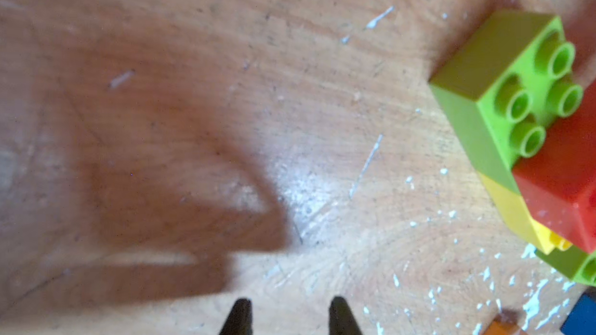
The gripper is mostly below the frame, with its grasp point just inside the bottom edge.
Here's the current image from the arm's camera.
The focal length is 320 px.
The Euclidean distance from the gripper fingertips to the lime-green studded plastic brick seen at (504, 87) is 0.087 m.
